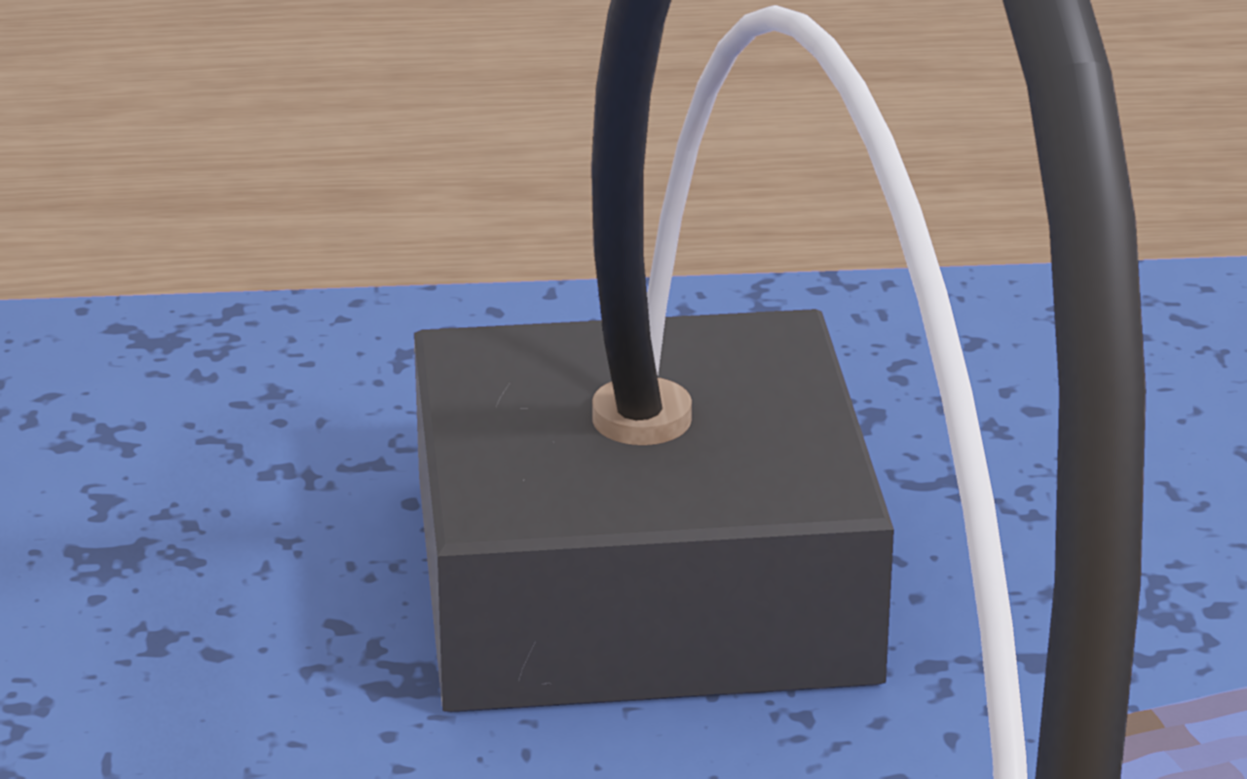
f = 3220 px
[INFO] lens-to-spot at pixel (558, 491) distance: 75 cm
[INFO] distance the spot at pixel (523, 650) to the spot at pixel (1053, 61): 36 cm
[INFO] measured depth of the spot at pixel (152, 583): 80 cm
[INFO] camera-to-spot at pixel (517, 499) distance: 75 cm
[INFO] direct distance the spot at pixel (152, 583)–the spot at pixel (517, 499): 11 cm
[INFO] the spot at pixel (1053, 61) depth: 42 cm
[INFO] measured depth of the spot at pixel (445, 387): 79 cm
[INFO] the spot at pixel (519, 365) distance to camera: 80 cm
